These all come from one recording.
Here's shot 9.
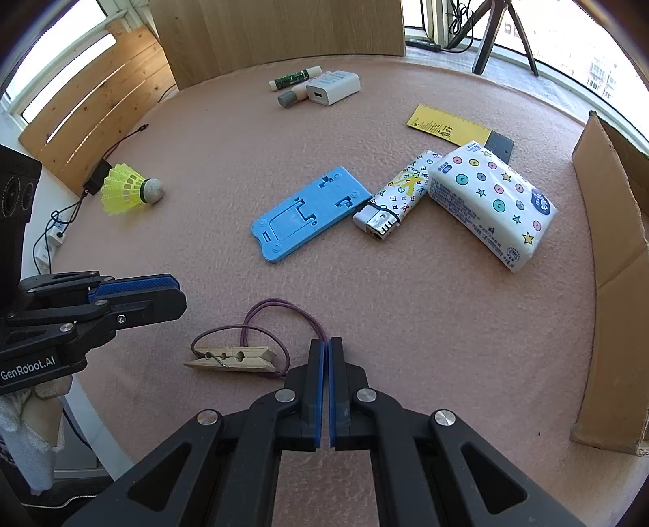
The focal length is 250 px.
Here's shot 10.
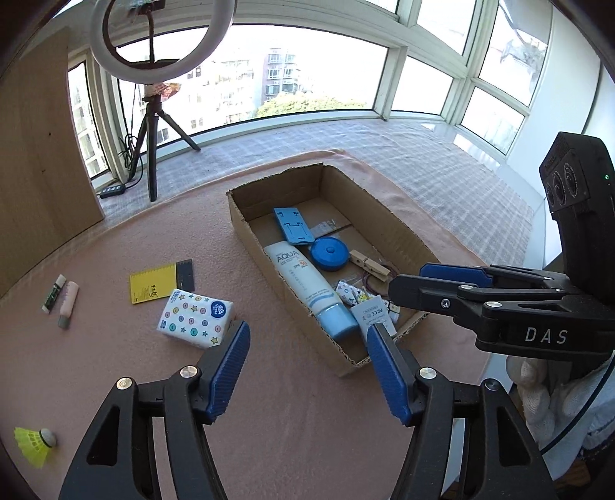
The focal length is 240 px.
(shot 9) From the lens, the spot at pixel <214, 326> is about 14.7 centimetres away.
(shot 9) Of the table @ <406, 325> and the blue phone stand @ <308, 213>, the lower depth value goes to the table.
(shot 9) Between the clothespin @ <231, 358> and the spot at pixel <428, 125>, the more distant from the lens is the spot at pixel <428, 125>.
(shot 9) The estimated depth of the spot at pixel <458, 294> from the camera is 12.2 centimetres.
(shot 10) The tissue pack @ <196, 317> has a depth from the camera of 21.7 centimetres.
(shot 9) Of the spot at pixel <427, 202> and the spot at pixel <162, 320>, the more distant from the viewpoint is the spot at pixel <427, 202>.
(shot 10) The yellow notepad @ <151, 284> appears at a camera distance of 26.0 centimetres.
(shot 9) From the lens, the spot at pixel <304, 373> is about 9.6 centimetres away.
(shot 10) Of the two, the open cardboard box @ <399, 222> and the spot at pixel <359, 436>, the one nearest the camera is the spot at pixel <359, 436>.
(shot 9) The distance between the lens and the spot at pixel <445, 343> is 11.5 centimetres.
